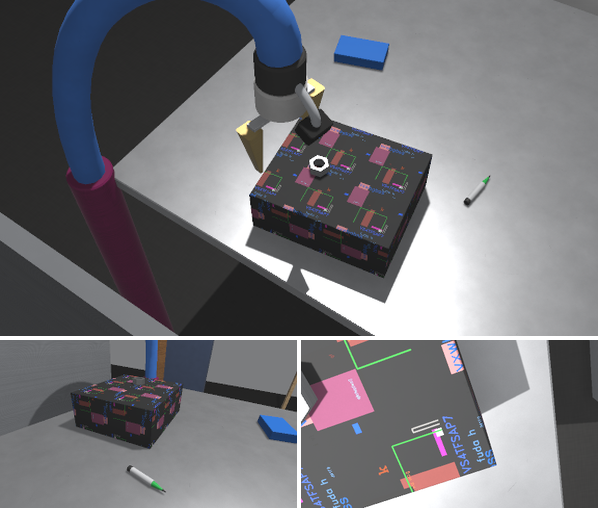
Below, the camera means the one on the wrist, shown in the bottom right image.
- Give the range difference of the surface at (488, 392) relative to the surface at (447, 436).
A. 1.1 centimeters B. 2.2 centimeters C. 4.5 centimeters D. 9.2 centimeters
- D
- Please tell me the depth of the box at (354, 369) as seen from the camera.
A. 11.0 centimeters B. 47.2 centimeters C. 97.9 centimeters D. 22.8 centimeters
- D
- Which would the camera see as farther away: the surface at (512, 498) or the surface at (353, 484)?
A. the surface at (512, 498) B. the surface at (353, 484)
- A
- what depth is the surface at (394, 360) at
A. 44.4 centimeters B. 22.6 centimeters
- B
